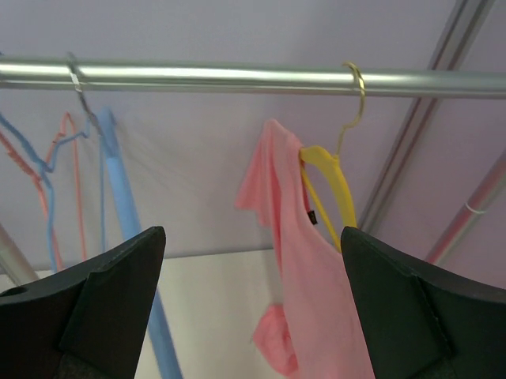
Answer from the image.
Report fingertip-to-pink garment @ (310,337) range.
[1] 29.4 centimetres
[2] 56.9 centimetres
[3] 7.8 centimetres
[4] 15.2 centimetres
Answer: [1]
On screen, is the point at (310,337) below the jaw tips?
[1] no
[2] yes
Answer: [2]
